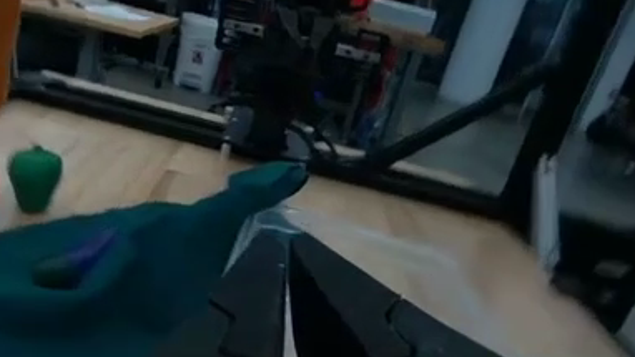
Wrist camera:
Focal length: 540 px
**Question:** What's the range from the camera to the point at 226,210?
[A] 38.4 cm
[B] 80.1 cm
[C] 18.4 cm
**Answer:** A

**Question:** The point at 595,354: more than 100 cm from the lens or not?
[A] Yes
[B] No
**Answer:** B

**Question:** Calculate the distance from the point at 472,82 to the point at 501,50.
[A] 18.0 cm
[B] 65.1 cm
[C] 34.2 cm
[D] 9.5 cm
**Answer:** C

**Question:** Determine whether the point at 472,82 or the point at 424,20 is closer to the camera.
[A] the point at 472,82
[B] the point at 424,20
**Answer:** B

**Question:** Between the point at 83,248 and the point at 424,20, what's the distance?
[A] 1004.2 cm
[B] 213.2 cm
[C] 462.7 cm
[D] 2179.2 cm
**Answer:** B

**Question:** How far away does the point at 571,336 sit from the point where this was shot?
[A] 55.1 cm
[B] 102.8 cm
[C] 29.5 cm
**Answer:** A

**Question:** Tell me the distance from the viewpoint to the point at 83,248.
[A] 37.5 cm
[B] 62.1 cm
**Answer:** A

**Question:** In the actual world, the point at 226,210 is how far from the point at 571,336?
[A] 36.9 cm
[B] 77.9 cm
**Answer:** A

